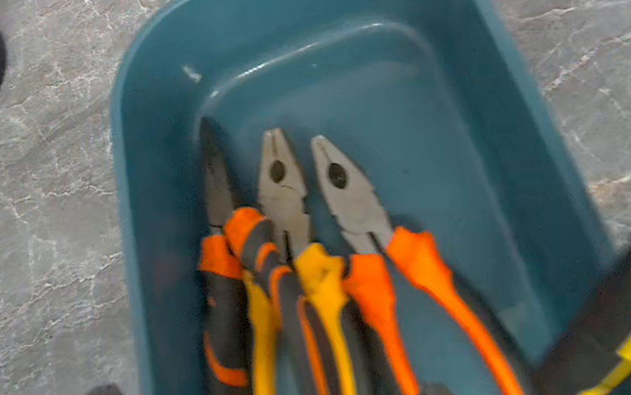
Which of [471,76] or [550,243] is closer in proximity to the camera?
[550,243]

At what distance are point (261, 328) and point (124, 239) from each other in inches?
2.75

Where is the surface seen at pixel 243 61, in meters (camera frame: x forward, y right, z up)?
(0.274, -0.041, 0.071)

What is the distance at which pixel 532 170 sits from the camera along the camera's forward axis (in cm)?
20.6

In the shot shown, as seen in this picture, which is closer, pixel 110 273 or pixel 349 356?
pixel 349 356

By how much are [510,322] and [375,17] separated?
5.81 inches

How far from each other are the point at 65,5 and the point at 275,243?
22.8cm

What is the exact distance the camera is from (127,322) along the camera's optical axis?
272 mm

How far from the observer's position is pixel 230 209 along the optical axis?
24.9 cm

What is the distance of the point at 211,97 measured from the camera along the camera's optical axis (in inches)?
10.93

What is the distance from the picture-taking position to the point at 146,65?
234 millimetres

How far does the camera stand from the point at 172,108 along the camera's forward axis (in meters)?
0.26

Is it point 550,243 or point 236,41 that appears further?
point 236,41

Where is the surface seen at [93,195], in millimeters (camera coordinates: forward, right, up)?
(291, -131, 2)

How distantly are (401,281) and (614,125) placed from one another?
0.11m

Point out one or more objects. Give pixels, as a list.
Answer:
- teal storage box (477, 44)

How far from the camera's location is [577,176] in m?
0.18

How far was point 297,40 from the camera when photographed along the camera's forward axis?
0.27 meters
